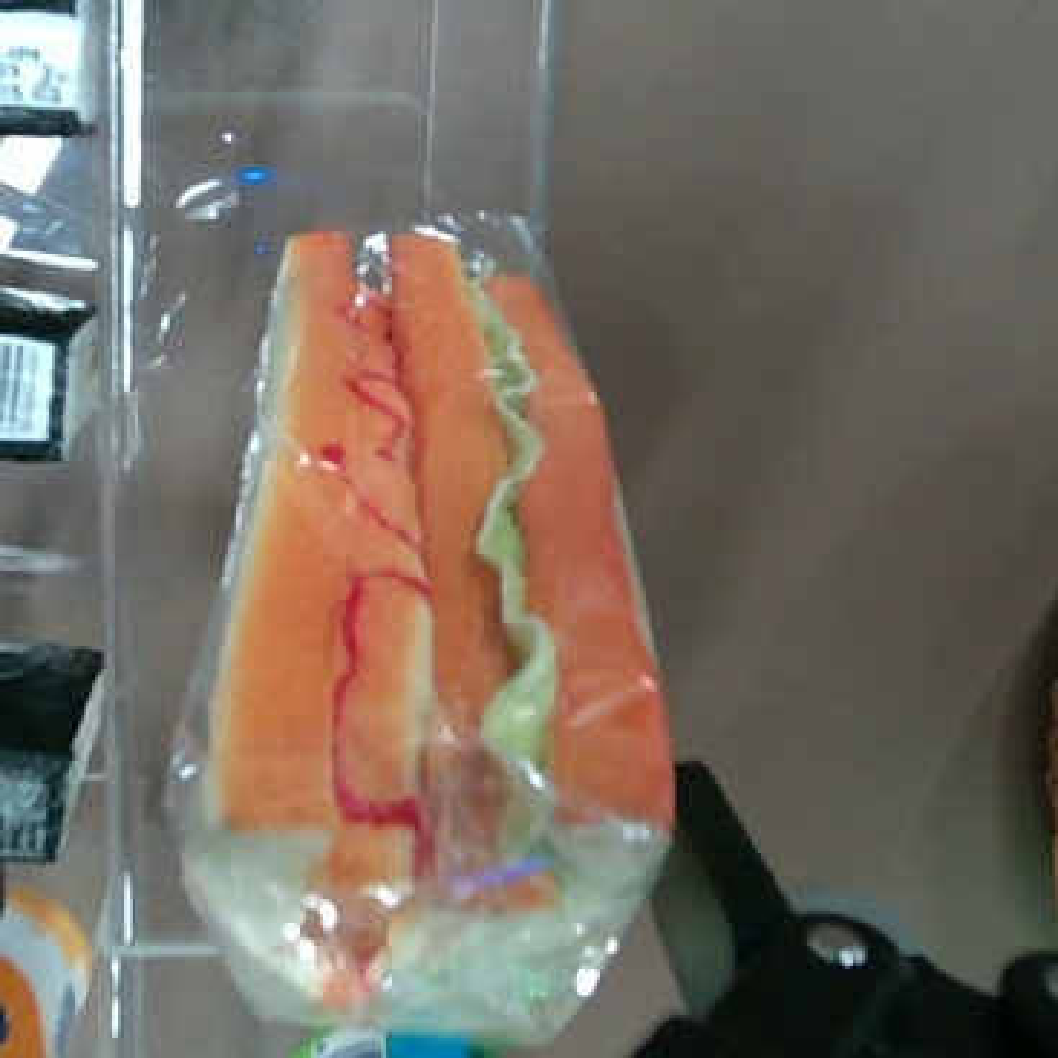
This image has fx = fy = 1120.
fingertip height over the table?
206 mm.

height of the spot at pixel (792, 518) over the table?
0 mm.

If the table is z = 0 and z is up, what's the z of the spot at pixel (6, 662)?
112 mm.

